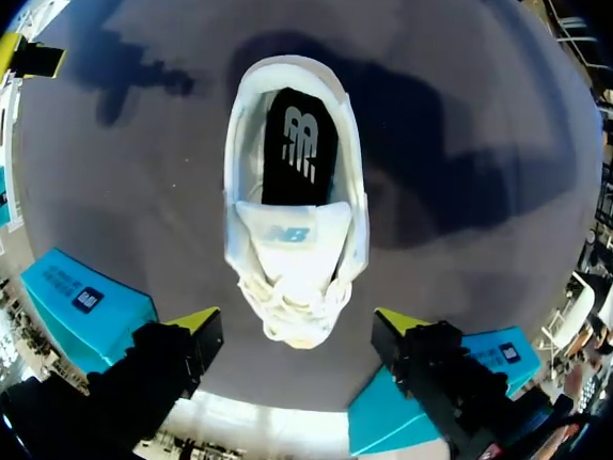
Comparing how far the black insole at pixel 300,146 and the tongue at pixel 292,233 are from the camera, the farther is the black insole.
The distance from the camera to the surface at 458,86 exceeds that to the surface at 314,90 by 77 millimetres.
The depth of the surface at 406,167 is 209 millimetres.
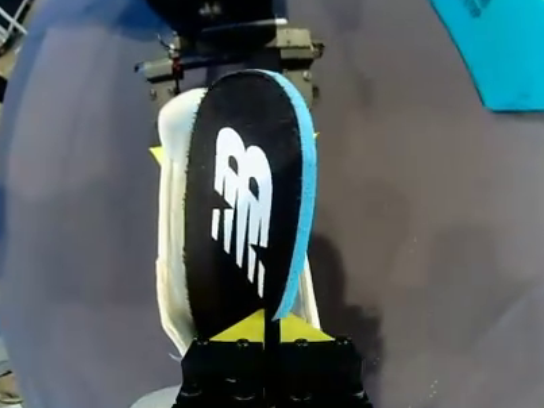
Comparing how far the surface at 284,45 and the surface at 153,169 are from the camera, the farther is the surface at 153,169.
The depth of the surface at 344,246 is 216 millimetres.
